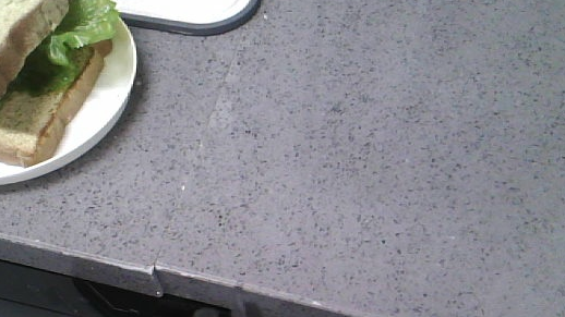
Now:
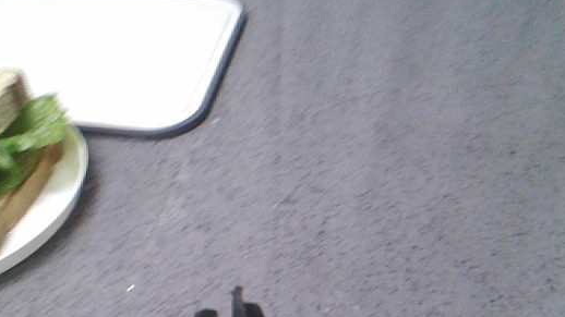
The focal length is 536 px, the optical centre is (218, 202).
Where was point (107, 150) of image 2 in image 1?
[156, 44]
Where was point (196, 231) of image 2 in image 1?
[245, 135]
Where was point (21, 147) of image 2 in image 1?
[76, 44]
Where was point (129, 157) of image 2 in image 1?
[179, 53]
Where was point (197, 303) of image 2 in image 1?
[245, 206]
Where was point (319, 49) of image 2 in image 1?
out of view
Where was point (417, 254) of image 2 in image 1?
[459, 172]
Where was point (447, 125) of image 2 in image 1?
[508, 35]
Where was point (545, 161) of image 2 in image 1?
out of view
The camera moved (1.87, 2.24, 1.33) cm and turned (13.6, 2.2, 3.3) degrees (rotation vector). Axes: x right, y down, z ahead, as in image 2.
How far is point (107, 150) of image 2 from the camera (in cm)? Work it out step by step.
Same point in image 1: (156, 44)
Lens distortion: small
With the camera's turn undone = (156, 44) rotated by (-13.6, -2.2, -3.3) degrees = (133, 179)
Disparity in y = 179 - 150 = 29 px
Pixels from centre = 179 - 202 = -23 px
Depth = (focal length × move down - pixels from centre × move ahead) / disparity = (536 × 2.24 - (-23) × 1.33) / 29 = (1200.64 - (-30.59)) / 29 = 1231.23 / 29 = 42.5 cm
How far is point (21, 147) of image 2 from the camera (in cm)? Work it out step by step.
Same point in image 1: (76, 44)
Lens distortion: small
With the camera's turn undone = (76, 44) rotated by (-13.6, -2.2, -3.3) degrees = (55, 183)
Disparity in y = 183 - 147 = 36 px
Pixels from centre = 183 - 202 = -19 px
Depth = (focal length × move down - pixels from centre × move ahead) / disparity = (536 × 2.24 - (-19) × 1.33) / 36 = (1200.64 - (-25.27)) / 36 = 1225.91 / 36 = 34.1 cm
